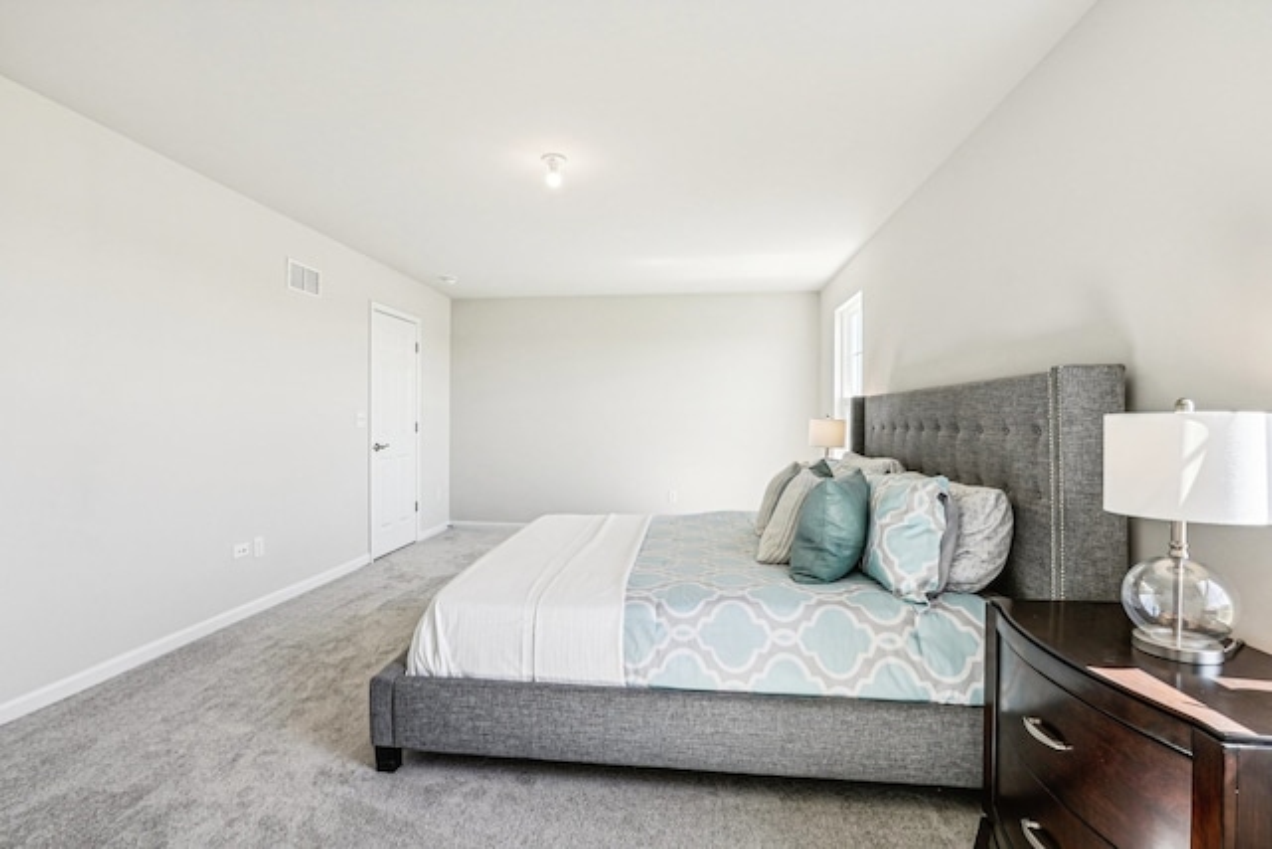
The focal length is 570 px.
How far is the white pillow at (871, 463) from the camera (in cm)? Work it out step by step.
Edges: (830, 464), (905, 469)
Actual span: about 38.6 cm
Span in pixels = sqrt((905 - 830)^2 + (469 - 464)^2) = 75 px
Distance from the camera = focal length * actual span / span in pixels = 570 * 38.6 / 75 = 293.4 cm
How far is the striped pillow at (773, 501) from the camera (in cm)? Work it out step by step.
Edges: (800, 462), (756, 532)
Actual span: about 42.7 cm
Span in pixels = sqrt((800 - 756)^2 + (532 - 462)^2) = 83 px
Distance from the camera = focal length * actual span / span in pixels = 570 * 42.7 / 83 = 293.2 cm
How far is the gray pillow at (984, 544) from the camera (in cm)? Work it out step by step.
Edges: (980, 485), (977, 593)
Actual span: about 36.4 cm
Span in pixels = sqrt((980 - 977)^2 + (593 - 485)^2) = 108 px
Distance from the camera = focal length * actual span / span in pixels = 570 * 36.4 / 108 = 192.1 cm
